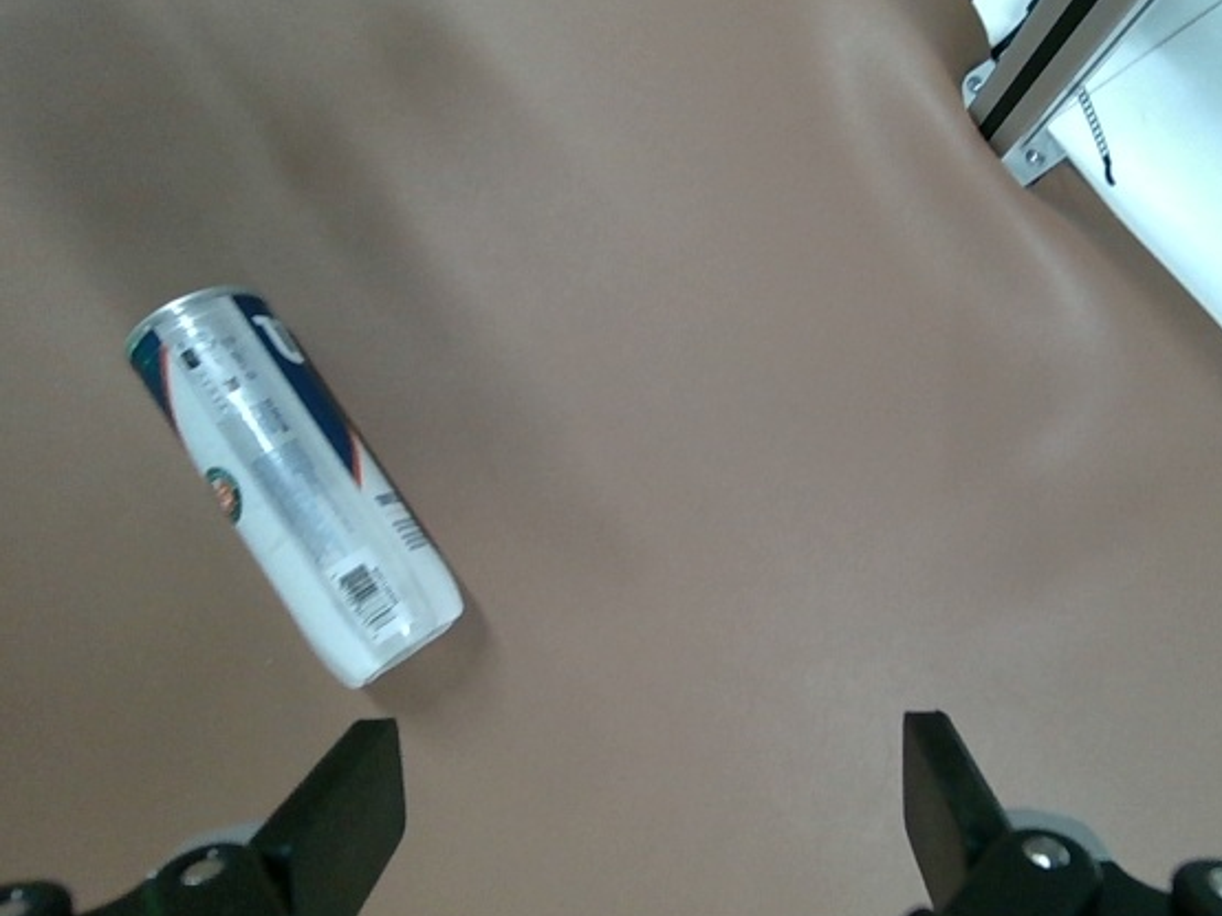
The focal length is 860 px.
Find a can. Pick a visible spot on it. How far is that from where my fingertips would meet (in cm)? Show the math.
Where the fingertips would meet: at (654, 727), depth ≈ 16.4 cm
Can: at (331, 529), depth ≈ 41.4 cm
Ahead = object depth − fingertip depth = 41.4 − 16.4 = 25.0 cm
Right of the fingertips ≈ -17.4 cm
Down from the fingertips ≈ -0.5 cm
Straight-line distance = √(ahead² + right² + down²) = √(25.0² + (-17.4)² + (-0.5)²) = 30.5 cm
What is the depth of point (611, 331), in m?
0.504
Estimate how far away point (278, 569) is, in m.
0.418
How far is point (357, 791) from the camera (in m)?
0.130
